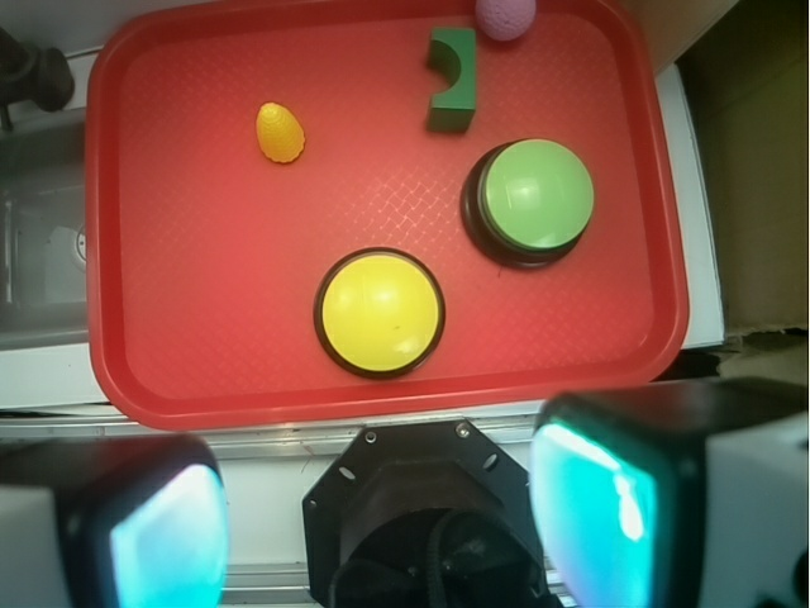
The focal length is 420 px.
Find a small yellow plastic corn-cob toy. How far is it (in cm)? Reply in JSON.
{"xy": [280, 133], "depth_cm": 26.6}
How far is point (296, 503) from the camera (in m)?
0.283
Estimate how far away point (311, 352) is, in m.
0.288
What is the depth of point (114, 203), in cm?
28.8
